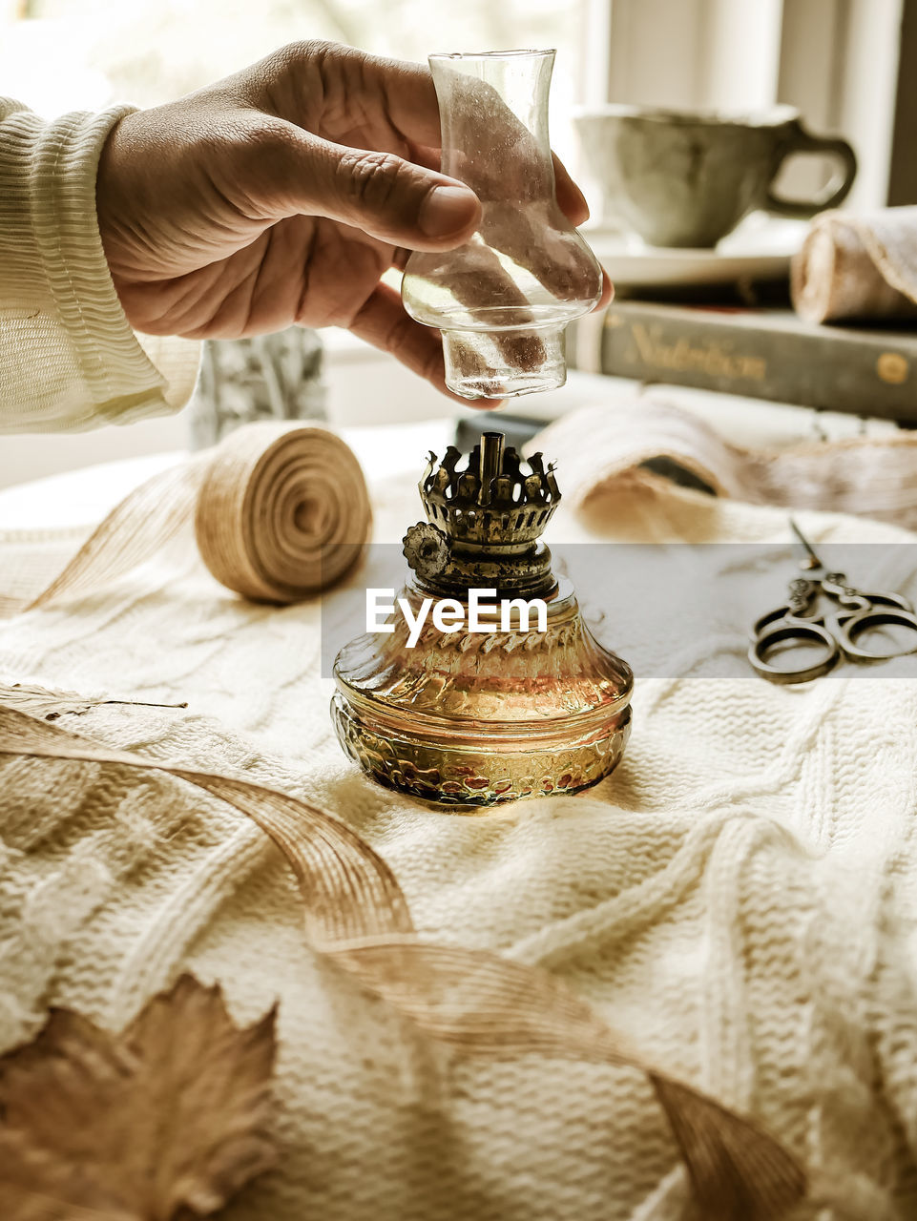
### Any idea how far the oil lamp @ (483, 652) is from the ceramic cup @ (701, 168)? Tell me briefly.
Just about 18.1 inches.

### Order the ceramic cup and point (630, 610) by distance to the camera: which is closest? Tell me briefly.
Point (630, 610) is closer.

### Could you figure out which of the saucer and the oil lamp is farther away? Tell me briefly.
Probably the saucer.

### please estimate depth for point (69, 224)
Tell me briefly.
That's 18.8 inches.

### Estimate the distance from the camera to point (483, 377). Tell me briefly.
Close to 17.5 inches.

